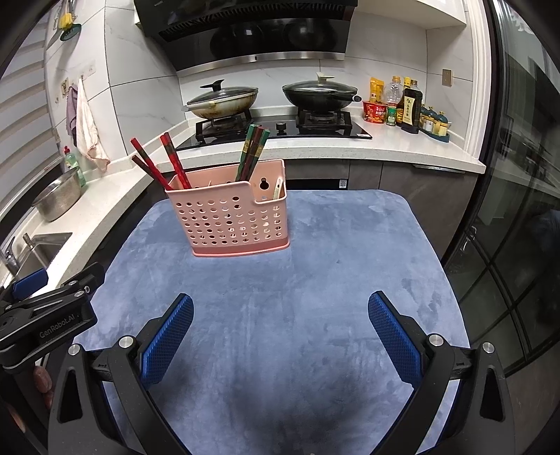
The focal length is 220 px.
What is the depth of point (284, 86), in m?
0.79
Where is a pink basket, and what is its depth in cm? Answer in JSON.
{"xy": [226, 217], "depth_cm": 33.0}
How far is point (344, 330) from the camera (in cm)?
26.8
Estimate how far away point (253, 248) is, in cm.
38.2
